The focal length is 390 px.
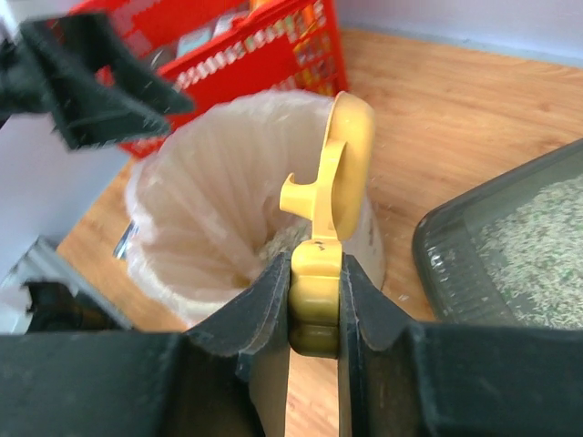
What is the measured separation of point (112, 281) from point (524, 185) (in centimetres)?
68.0

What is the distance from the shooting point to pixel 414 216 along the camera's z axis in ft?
1.850

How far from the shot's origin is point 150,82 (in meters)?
0.386

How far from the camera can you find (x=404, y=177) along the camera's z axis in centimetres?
59.8

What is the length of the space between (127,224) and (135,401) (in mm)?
804

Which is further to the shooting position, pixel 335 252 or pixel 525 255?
pixel 525 255

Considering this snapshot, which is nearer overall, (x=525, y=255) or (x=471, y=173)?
(x=525, y=255)

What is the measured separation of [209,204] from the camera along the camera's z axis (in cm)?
47.8

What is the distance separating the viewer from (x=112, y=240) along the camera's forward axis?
77.1 cm

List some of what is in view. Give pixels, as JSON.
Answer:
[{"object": "yellow slotted plastic scoop", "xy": [345, 155]}]

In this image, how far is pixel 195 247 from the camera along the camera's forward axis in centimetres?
45.6

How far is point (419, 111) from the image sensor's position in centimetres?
64.4

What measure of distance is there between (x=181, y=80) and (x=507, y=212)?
49.2cm

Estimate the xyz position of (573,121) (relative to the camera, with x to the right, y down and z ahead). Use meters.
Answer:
(0.408, -0.140, 0.537)

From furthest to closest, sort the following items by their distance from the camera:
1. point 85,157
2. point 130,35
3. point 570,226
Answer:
point 85,157
point 130,35
point 570,226

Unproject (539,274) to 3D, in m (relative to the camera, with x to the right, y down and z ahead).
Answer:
(0.305, 0.069, 0.461)

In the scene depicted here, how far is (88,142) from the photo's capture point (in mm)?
343

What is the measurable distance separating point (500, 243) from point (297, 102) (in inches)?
12.78
